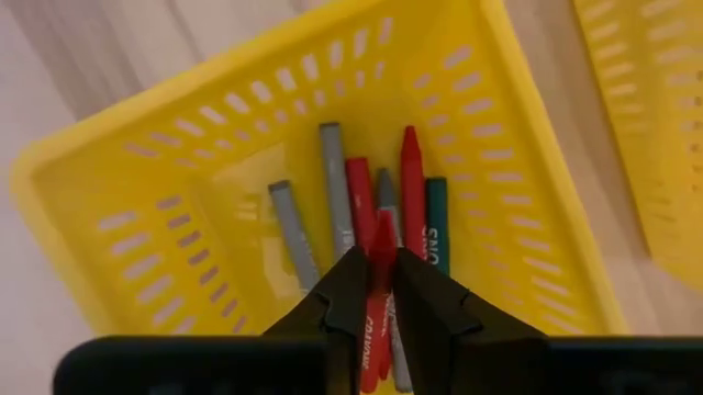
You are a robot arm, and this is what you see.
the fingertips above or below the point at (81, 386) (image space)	Above
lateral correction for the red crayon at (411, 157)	Right
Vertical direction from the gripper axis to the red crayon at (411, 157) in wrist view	Up
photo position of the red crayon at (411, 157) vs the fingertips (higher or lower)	Higher
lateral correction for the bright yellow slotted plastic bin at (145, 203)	Left
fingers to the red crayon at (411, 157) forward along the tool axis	1 in
